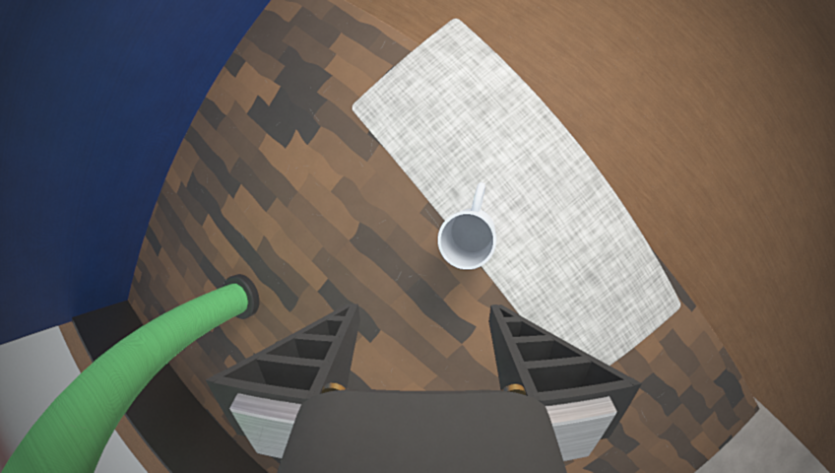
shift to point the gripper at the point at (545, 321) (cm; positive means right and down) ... (18.8, 23.4)
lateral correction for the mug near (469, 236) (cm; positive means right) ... 6.6
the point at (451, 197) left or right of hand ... right
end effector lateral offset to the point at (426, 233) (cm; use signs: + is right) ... 0.3
